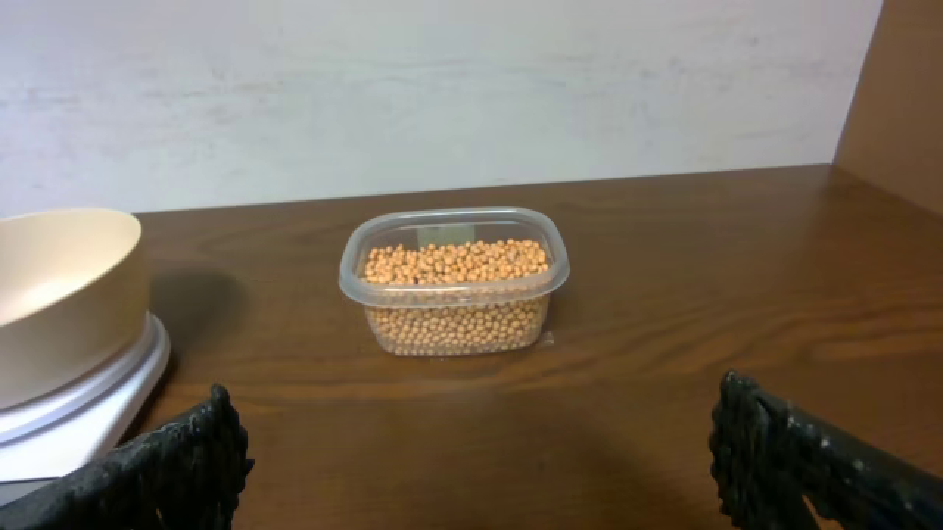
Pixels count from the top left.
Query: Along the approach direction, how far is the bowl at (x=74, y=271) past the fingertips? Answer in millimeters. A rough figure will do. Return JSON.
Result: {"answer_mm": 250}
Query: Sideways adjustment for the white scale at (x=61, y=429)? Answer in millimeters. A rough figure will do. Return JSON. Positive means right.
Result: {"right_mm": -242}
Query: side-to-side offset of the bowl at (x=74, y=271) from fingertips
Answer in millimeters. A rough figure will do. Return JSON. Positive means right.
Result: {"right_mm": -300}
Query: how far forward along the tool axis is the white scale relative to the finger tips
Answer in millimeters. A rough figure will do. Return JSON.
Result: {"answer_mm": 141}
